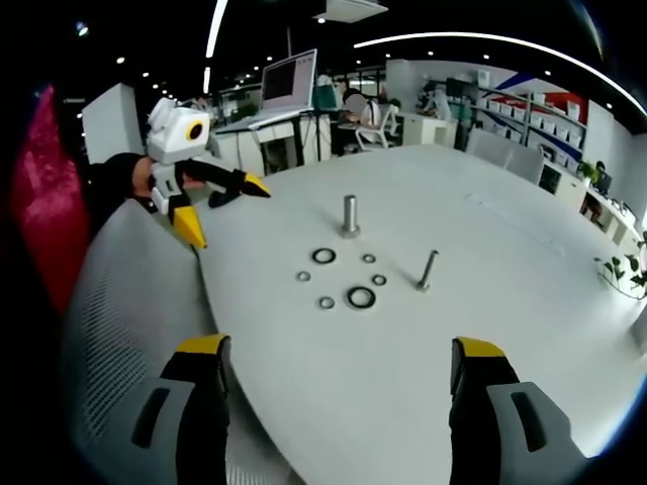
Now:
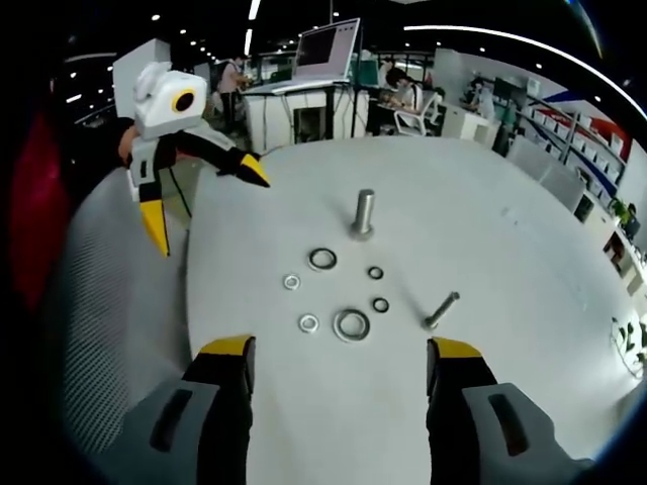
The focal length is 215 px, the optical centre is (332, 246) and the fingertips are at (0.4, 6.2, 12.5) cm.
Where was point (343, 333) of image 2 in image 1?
[354, 305]
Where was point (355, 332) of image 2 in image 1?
[364, 303]
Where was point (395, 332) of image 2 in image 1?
[396, 297]
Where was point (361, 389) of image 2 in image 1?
[380, 343]
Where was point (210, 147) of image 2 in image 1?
[216, 170]
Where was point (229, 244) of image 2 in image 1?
[241, 257]
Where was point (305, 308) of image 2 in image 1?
[320, 293]
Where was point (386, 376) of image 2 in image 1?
[398, 330]
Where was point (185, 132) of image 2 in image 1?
[193, 160]
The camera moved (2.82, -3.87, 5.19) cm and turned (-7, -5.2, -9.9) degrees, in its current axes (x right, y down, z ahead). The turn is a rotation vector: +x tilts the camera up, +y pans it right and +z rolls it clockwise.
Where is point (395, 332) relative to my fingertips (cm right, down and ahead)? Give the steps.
Same point in image 1: (396, 297)
Lens distortion: too large to triangulate
Depth ≈ 19.0 cm
Right of the camera ≈ 6.1 cm
Down from the camera ≈ 8.3 cm
From the fingertips = (right, down, depth) - fingertips = (6.1, 8.3, 19.0) - (0.4, 6.2, 12.5) = (5.7, 2.1, 6.5) cm
Would closing now pinch that exact spot? no
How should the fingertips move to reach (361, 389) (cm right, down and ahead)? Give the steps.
Same point in image 1: (380, 343)
Lens distortion: too large to triangulate
Depth ≈ 15.3 cm
Right of the camera ≈ 2.5 cm
Down from the camera ≈ 12.2 cm
From the fingertips = (right, down, depth) - fingertips = (2.5, 12.2, 15.3) - (0.4, 6.2, 12.5) = (2.1, 6.0, 2.8) cm
Would closing now pinch that exact spot? no
